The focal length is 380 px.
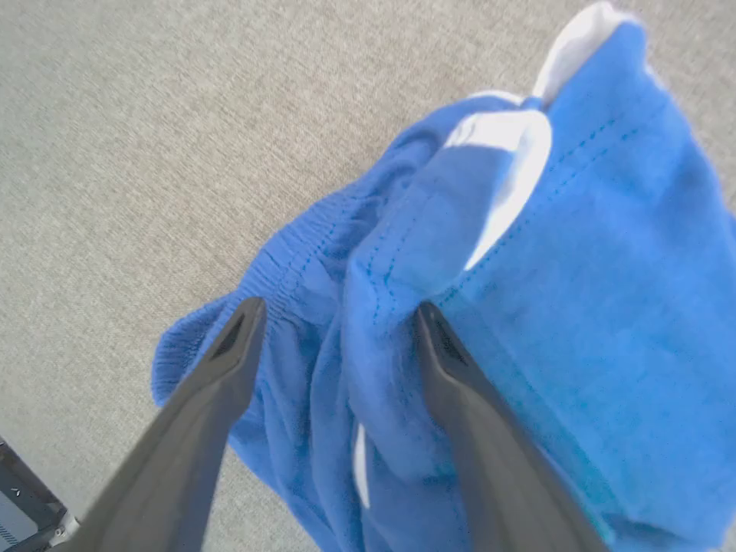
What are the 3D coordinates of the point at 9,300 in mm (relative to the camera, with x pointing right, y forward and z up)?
(-160, 150, -11)

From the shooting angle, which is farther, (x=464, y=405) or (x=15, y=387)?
(x=15, y=387)

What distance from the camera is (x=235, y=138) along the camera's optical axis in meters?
0.142

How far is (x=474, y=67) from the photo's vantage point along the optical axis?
13.9 centimetres

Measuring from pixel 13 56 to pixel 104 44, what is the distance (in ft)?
0.171

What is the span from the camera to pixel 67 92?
0.492 feet

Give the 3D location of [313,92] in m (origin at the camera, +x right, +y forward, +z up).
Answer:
(-0.020, 0.141, 0.070)

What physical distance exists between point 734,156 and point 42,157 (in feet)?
0.873

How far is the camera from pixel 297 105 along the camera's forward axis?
5.57 inches

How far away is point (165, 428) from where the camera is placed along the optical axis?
63 mm

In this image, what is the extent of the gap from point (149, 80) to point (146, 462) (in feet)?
0.505

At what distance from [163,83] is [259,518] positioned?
176mm

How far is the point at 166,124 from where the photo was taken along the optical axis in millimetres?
145

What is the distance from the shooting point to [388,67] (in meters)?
0.141

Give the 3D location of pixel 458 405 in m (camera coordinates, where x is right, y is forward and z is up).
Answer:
(0.018, 0.079, -0.026)

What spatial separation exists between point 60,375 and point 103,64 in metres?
0.136

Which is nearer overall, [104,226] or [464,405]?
[464,405]

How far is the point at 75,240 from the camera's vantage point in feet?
0.481

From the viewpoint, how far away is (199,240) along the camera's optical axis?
14.1 cm

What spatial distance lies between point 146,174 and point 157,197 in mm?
11
